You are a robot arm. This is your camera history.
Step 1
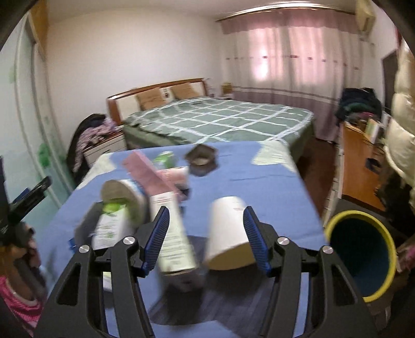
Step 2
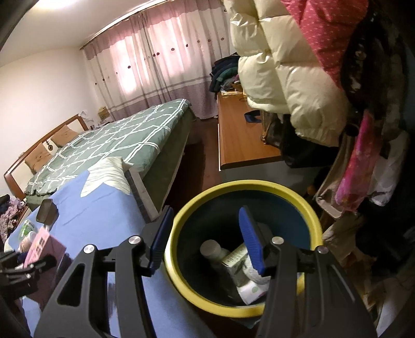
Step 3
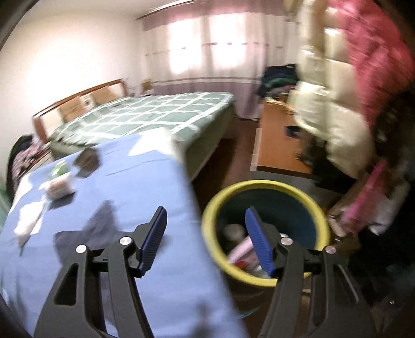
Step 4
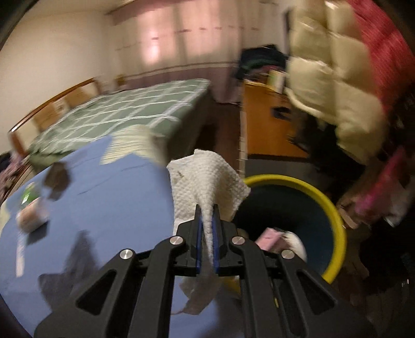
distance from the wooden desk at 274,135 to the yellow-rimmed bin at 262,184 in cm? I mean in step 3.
61.6 cm.

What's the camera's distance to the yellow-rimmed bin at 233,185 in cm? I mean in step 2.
29.3 cm.

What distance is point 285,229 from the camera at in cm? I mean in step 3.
34.2 cm.

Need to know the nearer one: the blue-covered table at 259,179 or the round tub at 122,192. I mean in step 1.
The round tub.

